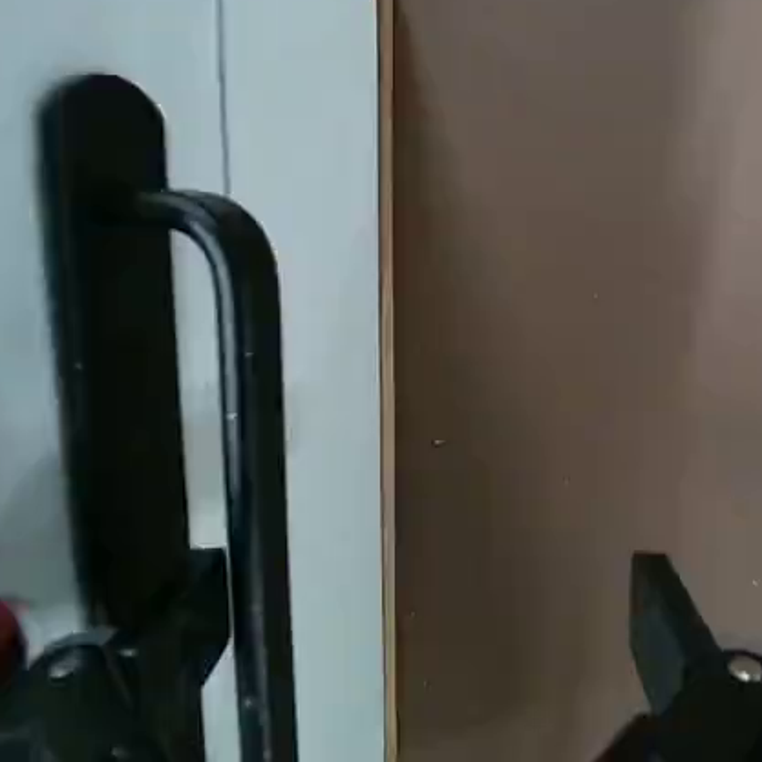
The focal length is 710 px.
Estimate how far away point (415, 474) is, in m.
0.299
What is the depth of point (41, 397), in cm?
12.4
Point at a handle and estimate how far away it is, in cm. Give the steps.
Location: (260, 433)
Edges: (194, 192), (295, 694)
Size in pixels = √((295 - 194)² + (694 - 192)²) = 512 px
True size ≈ 9.4 cm
Depth = focal length × true size / size in pixels = 710 × 9.4 / 512 = 13.0 cm
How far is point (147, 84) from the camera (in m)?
0.142
